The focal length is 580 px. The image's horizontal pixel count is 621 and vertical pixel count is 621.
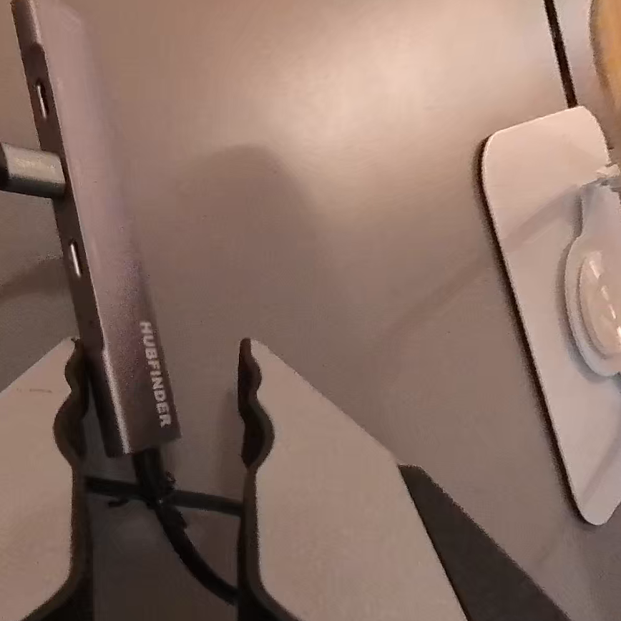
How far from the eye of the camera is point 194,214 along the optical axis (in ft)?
0.639

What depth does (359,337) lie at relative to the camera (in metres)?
0.246

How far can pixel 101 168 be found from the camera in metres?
0.134

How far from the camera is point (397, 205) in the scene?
0.924ft

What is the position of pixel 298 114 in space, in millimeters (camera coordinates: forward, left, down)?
(244, 8, -74)

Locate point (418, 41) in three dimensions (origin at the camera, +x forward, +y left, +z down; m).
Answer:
(0.319, -0.044, -0.124)

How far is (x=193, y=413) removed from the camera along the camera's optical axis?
0.178m

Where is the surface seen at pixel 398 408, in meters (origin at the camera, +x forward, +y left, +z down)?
(0.256, -0.034, 0.043)

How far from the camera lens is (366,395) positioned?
0.795 ft

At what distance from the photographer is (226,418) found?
0.615 feet

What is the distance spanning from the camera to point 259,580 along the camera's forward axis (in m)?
0.070

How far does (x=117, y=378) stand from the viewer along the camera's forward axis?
4.71 inches
